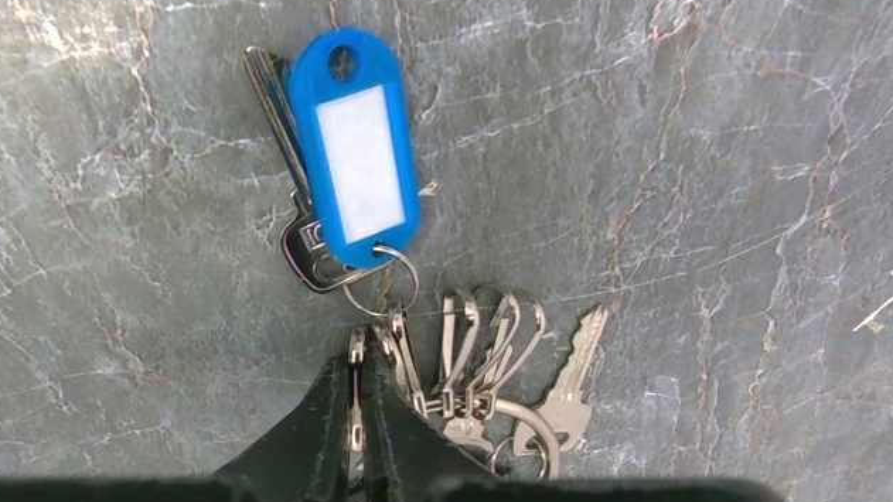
How wide does the hand have to open to take the blue-tagged key at pixel (344, 79)? In cm, please. Reply in plain English. Answer: 2.2 centimeters wide.
Camera distance of the blue-tagged key at pixel (344, 79)? In cm, please. Reply in plain English. Answer: Depth: 11.2 centimeters.
How long is it, the blue-tagged key at pixel (344, 79)? In cm, please. Reply in plain English. Answer: I'd put the blue-tagged key at pixel (344, 79) at 4.9 centimeters.
